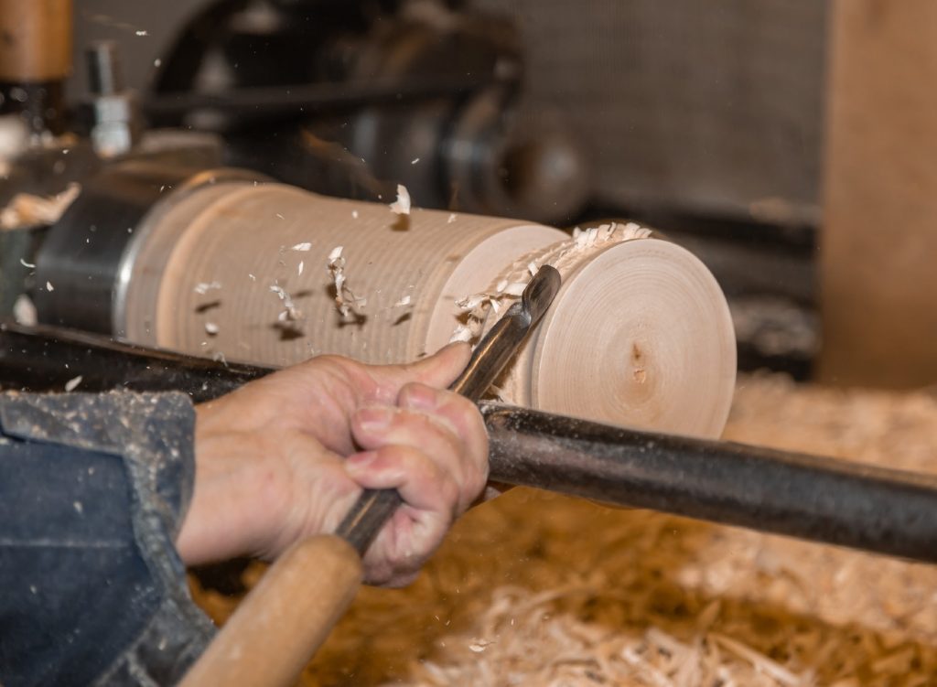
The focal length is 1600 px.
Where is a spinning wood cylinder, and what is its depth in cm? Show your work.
Position in the image: (413, 291)
Endpoints: (131, 253), (731, 347)
Size in pixels = sqrt((731 - 131)^2 + (347 - 253)^2) = 607 px
Real size: about 19.0 cm
Depth = focal length * real size / size in pixels = 1600 * 19.0 / 607 = 50.1 cm
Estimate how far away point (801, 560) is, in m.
0.61
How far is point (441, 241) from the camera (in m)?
0.50
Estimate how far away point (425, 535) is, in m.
0.41
